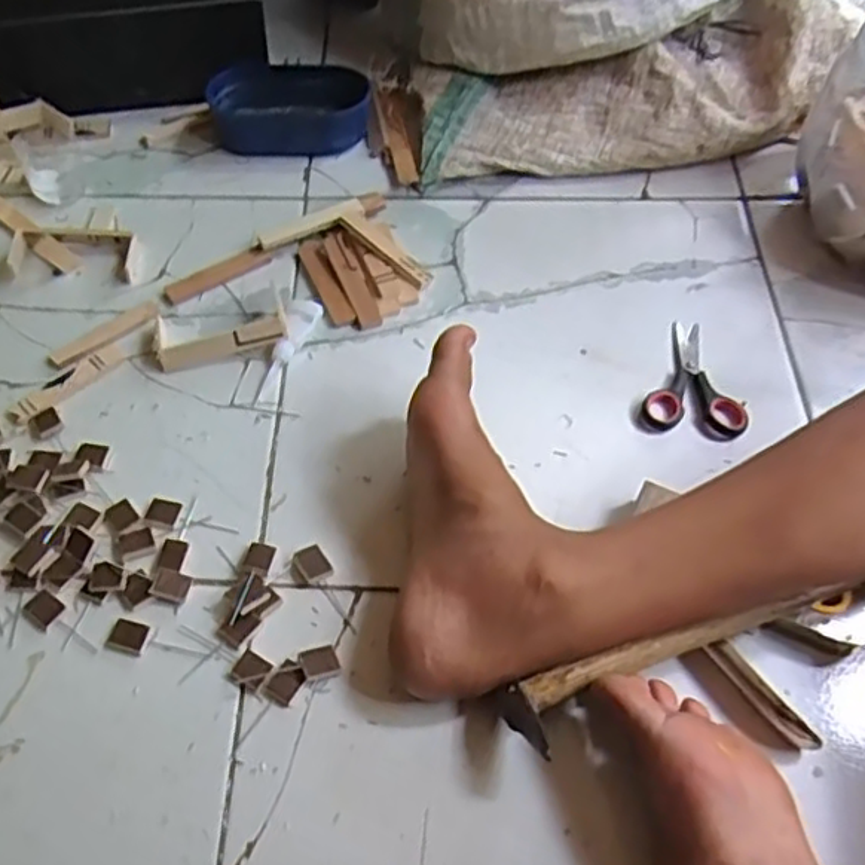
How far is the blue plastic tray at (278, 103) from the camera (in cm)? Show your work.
Endpoints: (208, 108), (369, 110)
Real size ≈ 15.8 cm
Size in pixels = √((369 - 208)² + (110 - 108)²) = 161 px
Focal length ≈ 830 px
Depth = focal length · real size / size in pixels = 830 · 15.8 / 161 = 81.5 cm
